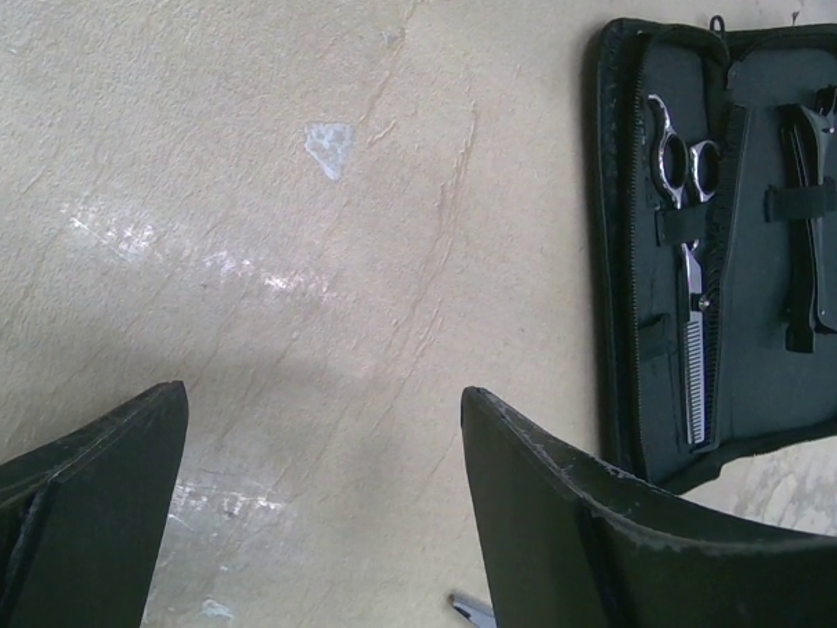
- The distance from the gripper fingertips to the black case at (790, 399) is what?
- approx. 29.5 centimetres
